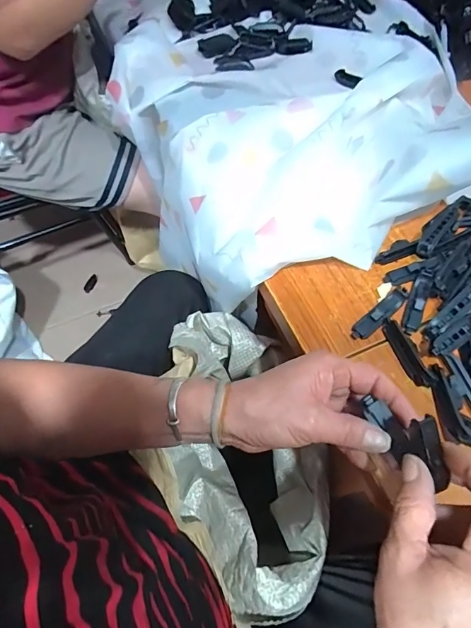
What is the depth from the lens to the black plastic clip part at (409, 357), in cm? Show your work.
Edge pixels: (386, 321), (428, 387)
Actual span across the line of sight ≈ 7.7 cm
Span in the image = sqrt((428 - 386)^2 + (387 - 321)^2) = 78 px
Focal length ≈ 410 px
Distance from the camera = focal length * actual span / span in the image = 410 * 7.7 / 78 = 40.5 cm
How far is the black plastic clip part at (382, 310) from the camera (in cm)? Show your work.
Edge pixels: (353, 338), (406, 290)
Actual span across the line of sight ≈ 7.3 cm
Span in the image = sqrt((406 - 353)^2 + (338 - 290)^2) = 72 px
Distance from the camera = focal length * actual span / span in the image = 410 * 7.3 / 72 = 41.6 cm
